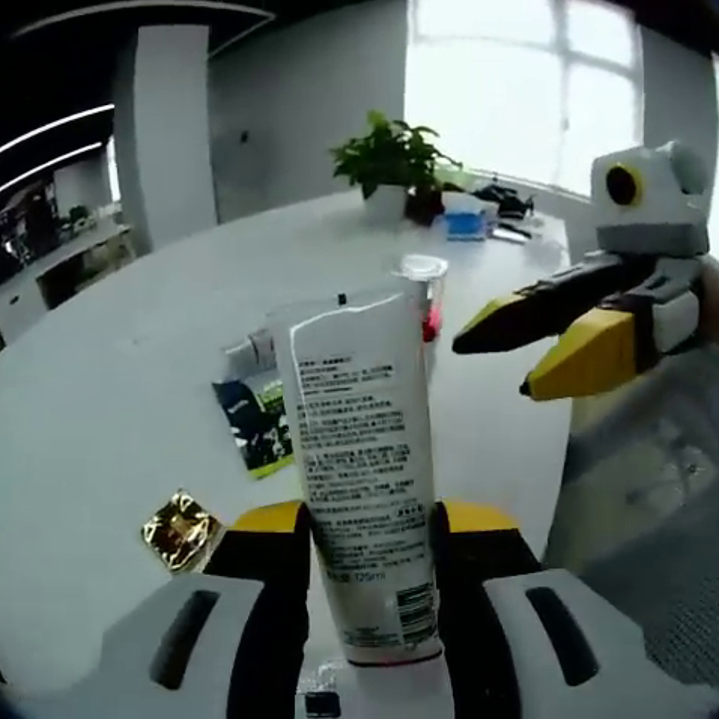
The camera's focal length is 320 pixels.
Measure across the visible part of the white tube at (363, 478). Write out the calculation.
Physical size ≈ 4.3 cm
Edges: (304, 490), (433, 466)
Size in pixels = √((433 - 304)² + (490 - 466)²) = 131 px
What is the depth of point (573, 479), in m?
0.240
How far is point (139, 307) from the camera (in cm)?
52.4
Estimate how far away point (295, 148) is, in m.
2.283
